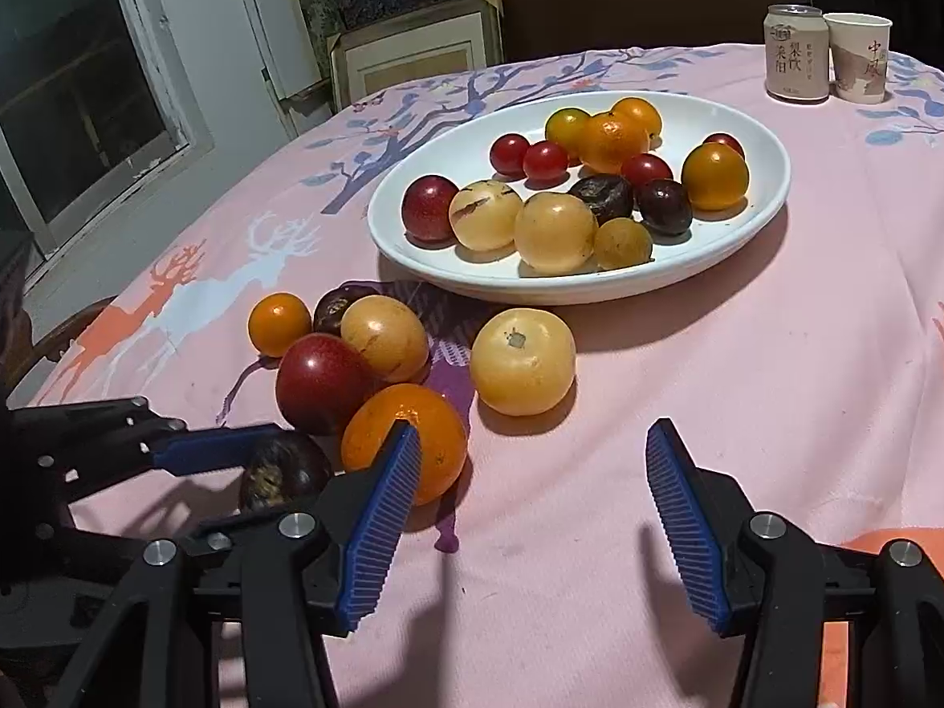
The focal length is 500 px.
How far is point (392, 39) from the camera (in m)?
1.356
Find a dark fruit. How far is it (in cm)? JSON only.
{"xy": [663, 205], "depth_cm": 23.8}
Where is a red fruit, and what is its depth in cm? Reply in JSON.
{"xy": [324, 382], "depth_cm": 17.1}
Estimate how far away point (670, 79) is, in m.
0.477
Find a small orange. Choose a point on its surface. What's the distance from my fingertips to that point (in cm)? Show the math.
Where the fingertips would meet: at (540, 440), depth ≈ 12.9 cm
Small orange: at (610, 140), depth ≈ 29.4 cm
Ahead = object depth − fingertip depth = 29.4 − 12.9 = 16.5 cm
Right of the fingertips ≈ 4.5 cm
Down from the fingertips ≈ -13.9 cm
Distance = √(ahead² + right² + down²) = √(16.5² + 4.5² + (-13.9)²) = 22.0 cm
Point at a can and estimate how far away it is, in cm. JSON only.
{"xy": [797, 38], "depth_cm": 35.4}
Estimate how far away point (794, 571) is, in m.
0.063
